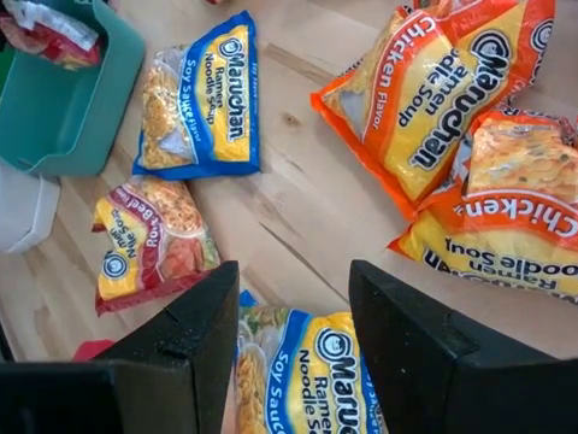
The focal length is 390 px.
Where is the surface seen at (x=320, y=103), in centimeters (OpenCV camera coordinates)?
(2.4, -8.6, 29.6)

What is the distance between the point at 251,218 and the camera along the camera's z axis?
13.03 inches

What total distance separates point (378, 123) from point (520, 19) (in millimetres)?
88

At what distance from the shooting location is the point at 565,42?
0.235m

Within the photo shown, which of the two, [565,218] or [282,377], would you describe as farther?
[282,377]

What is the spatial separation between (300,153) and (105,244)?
25.6cm

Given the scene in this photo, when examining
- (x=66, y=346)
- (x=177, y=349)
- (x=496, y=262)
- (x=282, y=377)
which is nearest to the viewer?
(x=177, y=349)

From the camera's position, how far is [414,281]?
0.257 meters

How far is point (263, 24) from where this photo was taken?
357 mm

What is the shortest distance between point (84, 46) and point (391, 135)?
34.5 centimetres

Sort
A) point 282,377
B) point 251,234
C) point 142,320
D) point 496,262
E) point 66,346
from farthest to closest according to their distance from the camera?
1. point 66,346
2. point 142,320
3. point 251,234
4. point 282,377
5. point 496,262

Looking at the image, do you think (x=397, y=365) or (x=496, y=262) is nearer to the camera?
(x=397, y=365)

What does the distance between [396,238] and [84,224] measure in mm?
368

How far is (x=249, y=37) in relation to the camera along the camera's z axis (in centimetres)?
34.7

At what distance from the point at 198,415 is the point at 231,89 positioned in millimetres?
307

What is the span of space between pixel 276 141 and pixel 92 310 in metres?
0.284

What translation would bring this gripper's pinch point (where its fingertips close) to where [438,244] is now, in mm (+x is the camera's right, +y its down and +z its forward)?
(78, -3, 111)

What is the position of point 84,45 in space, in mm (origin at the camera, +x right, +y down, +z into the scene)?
(-216, -182, 400)

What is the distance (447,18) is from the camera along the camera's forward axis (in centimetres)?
22.5

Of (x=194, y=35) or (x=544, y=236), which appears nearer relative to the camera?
(x=544, y=236)

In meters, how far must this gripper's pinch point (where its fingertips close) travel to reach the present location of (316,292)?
0.185

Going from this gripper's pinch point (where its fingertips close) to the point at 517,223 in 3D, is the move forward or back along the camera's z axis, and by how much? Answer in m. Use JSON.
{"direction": "forward", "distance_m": 0.076}

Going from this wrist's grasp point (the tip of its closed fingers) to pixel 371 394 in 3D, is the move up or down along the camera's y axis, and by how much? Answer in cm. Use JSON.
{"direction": "down", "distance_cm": 8.7}

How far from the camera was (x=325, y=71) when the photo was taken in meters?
0.315

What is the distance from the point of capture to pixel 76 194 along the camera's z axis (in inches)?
18.66

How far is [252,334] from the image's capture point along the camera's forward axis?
28.9cm

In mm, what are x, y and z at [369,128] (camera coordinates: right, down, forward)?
(52, -58, 261)
